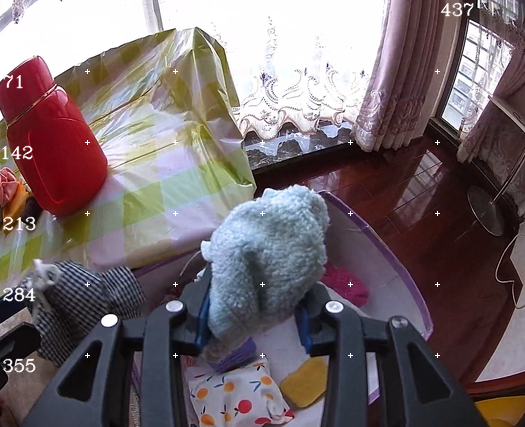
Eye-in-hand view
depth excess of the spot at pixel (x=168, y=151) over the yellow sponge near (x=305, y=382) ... 4 in
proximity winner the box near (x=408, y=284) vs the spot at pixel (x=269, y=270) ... the spot at pixel (x=269, y=270)
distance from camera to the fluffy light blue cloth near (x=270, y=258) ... 3 in
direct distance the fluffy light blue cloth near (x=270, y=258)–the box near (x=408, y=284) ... 9 in
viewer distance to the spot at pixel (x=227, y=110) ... 11 in
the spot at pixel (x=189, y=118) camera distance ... 14 in
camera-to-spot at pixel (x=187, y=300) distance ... 3 in
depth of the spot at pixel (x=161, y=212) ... 10 in
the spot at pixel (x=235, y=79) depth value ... 30 in
